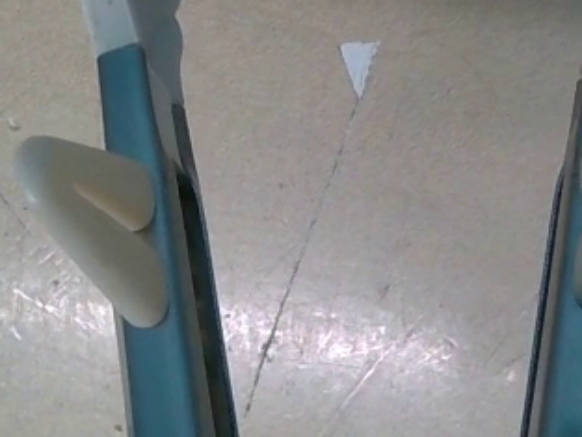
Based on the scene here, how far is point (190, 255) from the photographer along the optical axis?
0.284 feet

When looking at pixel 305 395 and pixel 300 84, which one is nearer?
pixel 300 84

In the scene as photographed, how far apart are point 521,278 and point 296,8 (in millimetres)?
92

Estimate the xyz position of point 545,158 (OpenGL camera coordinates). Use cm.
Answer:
(6.5, 1.5, -18.1)

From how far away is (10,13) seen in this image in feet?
0.658

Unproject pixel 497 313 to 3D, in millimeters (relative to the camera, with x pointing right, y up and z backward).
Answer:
(57, -26, -195)

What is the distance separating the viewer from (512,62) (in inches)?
6.94

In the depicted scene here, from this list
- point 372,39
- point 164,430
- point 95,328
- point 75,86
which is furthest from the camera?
point 95,328

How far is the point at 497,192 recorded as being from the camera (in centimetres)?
18.6

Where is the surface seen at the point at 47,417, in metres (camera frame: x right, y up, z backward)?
(-0.076, -0.063, -0.237)

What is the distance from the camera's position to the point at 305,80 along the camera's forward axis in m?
0.189

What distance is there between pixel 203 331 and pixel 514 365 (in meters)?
0.141

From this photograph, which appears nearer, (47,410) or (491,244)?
(491,244)

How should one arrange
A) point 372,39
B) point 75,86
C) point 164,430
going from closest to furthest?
point 164,430
point 372,39
point 75,86

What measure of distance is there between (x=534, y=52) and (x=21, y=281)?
0.159 metres

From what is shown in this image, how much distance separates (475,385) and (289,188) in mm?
77

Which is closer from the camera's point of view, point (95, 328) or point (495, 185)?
point (495, 185)

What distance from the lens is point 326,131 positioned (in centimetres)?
19.1

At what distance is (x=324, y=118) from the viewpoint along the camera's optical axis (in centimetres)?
19.0

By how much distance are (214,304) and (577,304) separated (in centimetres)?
4.0

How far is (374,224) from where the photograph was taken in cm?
19.5

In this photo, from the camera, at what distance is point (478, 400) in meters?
0.204
